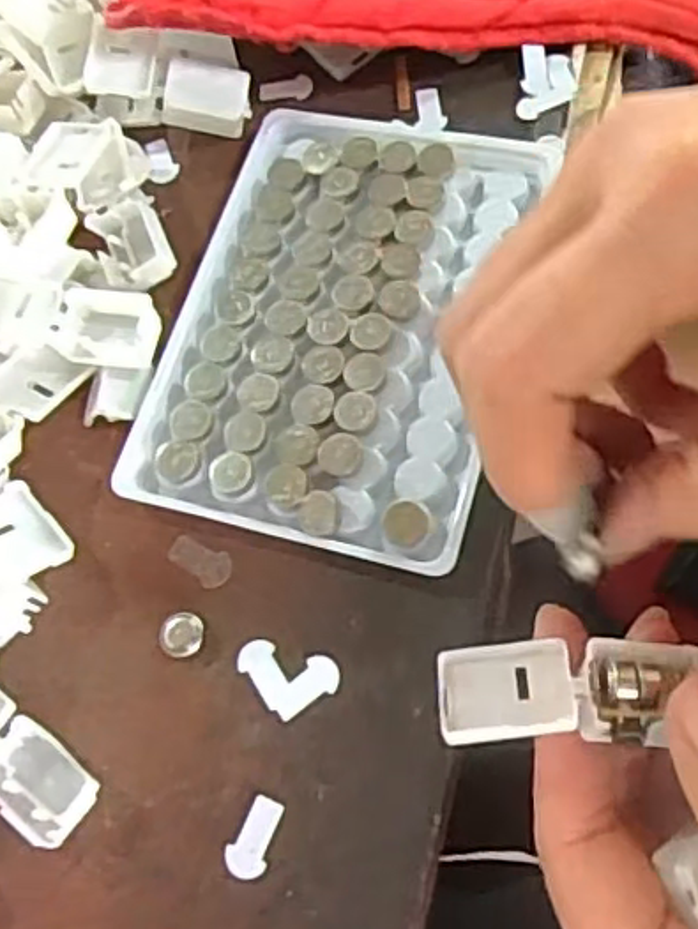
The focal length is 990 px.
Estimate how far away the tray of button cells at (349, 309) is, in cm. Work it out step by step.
Edge pixels: (397, 121), (288, 542)
True span ≈ 12.1 cm
Apparent span = √((397 − 288)² + (542 − 121)²) = 435 px
Distance from the camera = focal length × true span / apparent span = 990 × 12.1 / 435 = 27.5 cm
